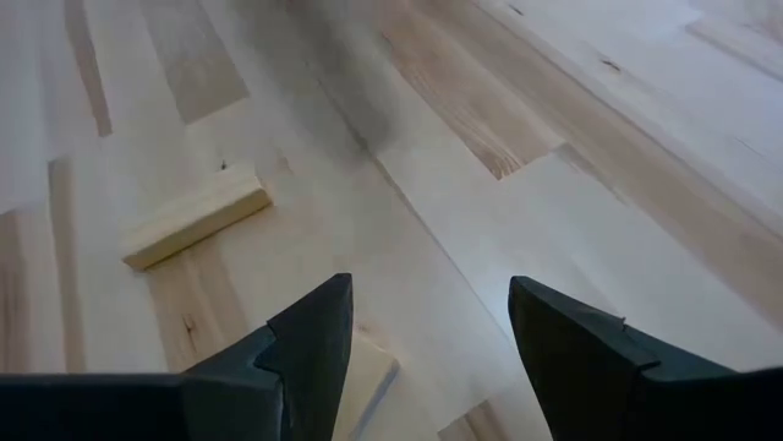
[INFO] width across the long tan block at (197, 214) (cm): 2
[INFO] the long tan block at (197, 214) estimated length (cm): 7
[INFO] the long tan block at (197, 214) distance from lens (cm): 20
